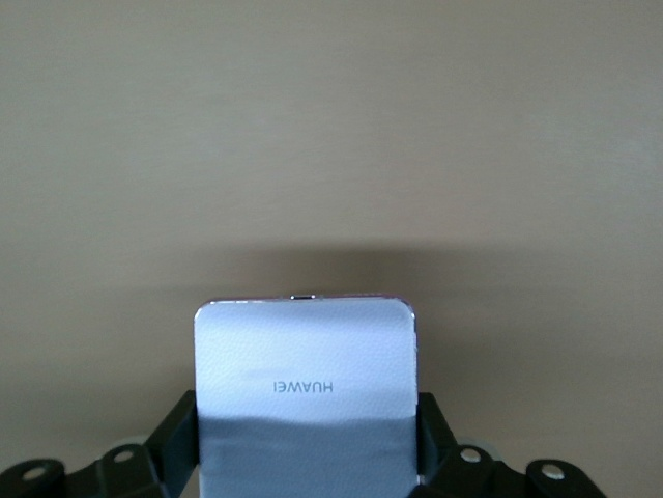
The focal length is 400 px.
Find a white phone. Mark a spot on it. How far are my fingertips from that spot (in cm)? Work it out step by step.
Where the fingertips would meet: at (309, 405), depth ≈ 16.4 cm
White phone: at (307, 379), depth ≈ 13.0 cm
Forward = object depth − fingertip depth = 13.0 − 16.4 = -3.4 cm
Right of the fingertips ≈ 0.1 cm
Down from the fingertips ≈ -2.1 cm
Straight-line distance = √(forward² + right² + down²) = √((-3.4)² + 0.1² + (-2.1)²) = 4.0 cm
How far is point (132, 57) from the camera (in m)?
0.196
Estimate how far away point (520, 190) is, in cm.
21.2
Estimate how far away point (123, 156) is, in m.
0.202
